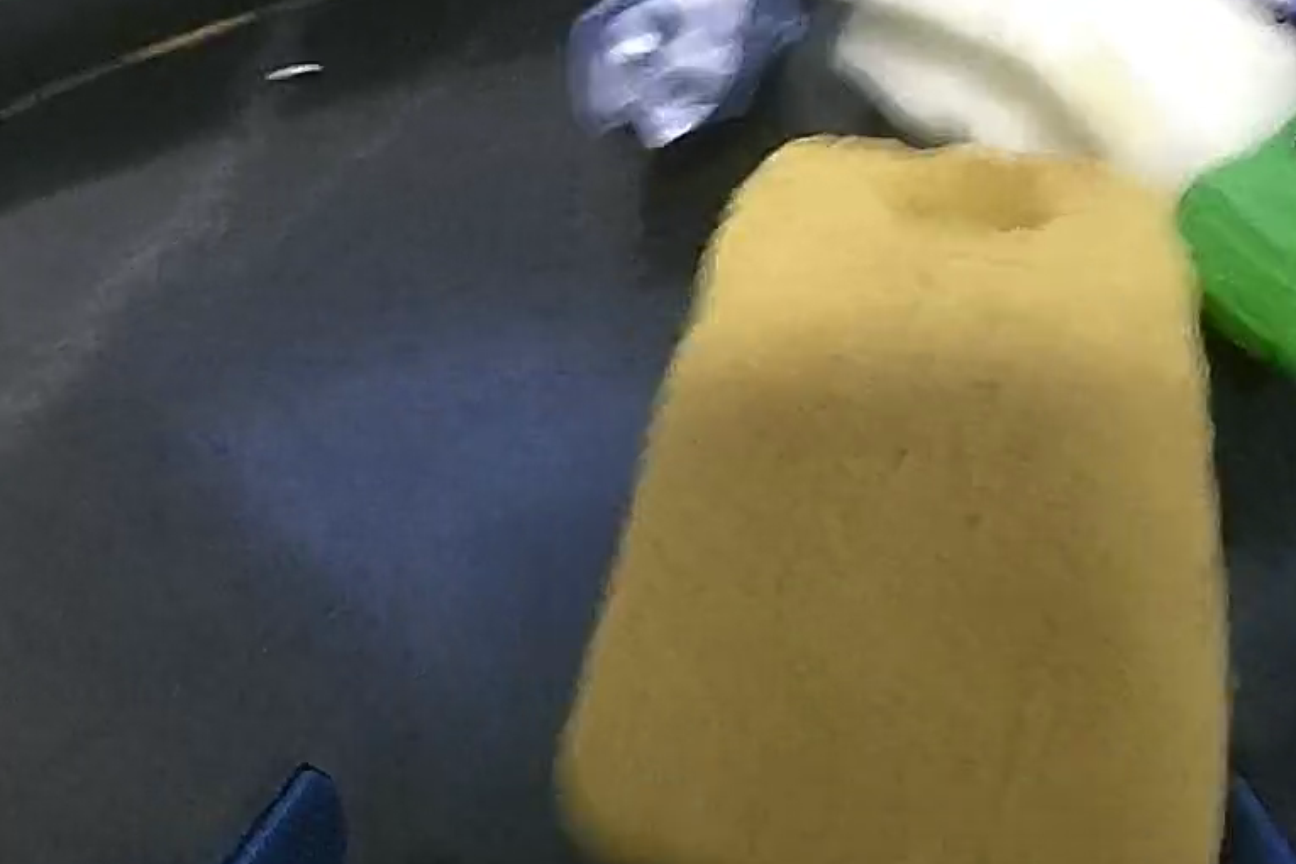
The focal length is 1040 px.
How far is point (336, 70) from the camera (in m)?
0.225
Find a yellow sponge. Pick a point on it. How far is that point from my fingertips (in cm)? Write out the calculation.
Where the fingertips would meet: pixel (752, 748), depth ≈ 13.1 cm
Yellow sponge: pixel (910, 641), depth ≈ 10.0 cm
Forward = object depth - fingertip depth = 10.0 - 13.1 = -3.1 cm
Right of the fingertips ≈ 1.6 cm
Down from the fingertips ≈ -1.9 cm
Distance = √(forward² + right² + down²) = √((-3.1)² + 1.6² + (-1.9)²) = 4.0 cm
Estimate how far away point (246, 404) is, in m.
0.169
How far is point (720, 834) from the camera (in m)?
0.093
